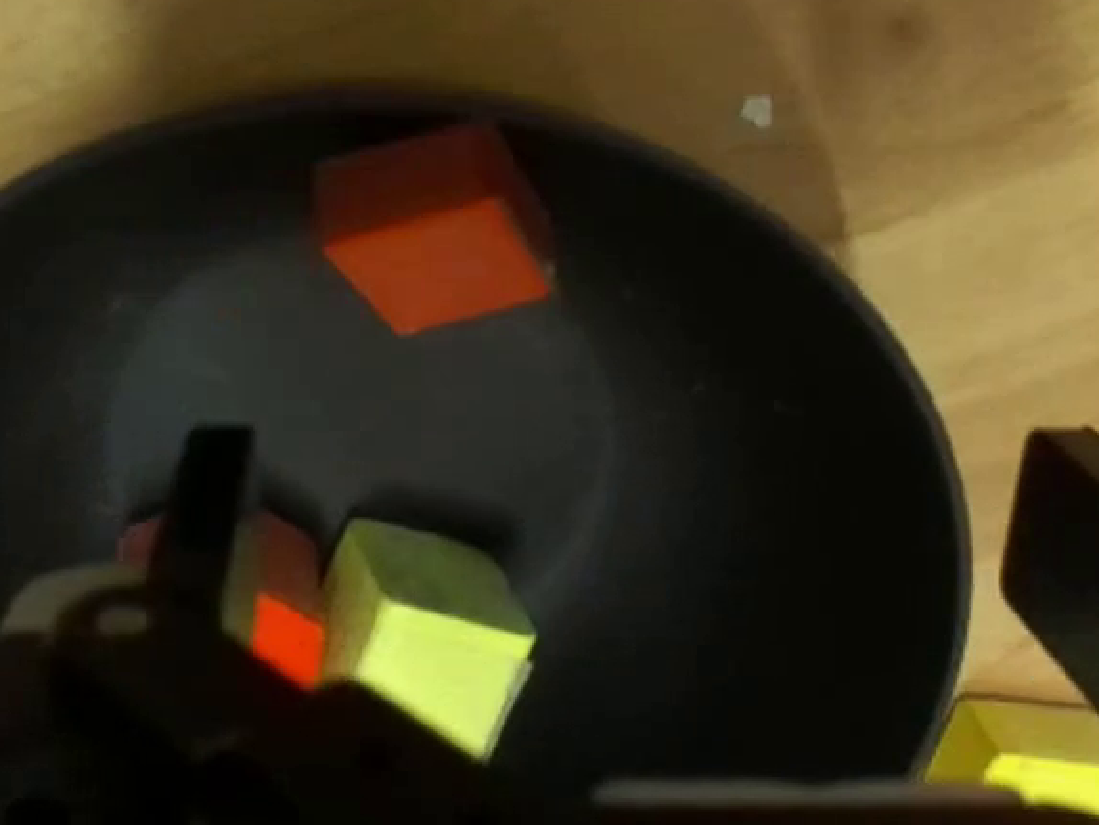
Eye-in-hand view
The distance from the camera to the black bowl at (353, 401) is 252 millimeters.
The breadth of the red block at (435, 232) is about 32 millimeters.
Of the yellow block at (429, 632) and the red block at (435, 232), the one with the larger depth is the yellow block.
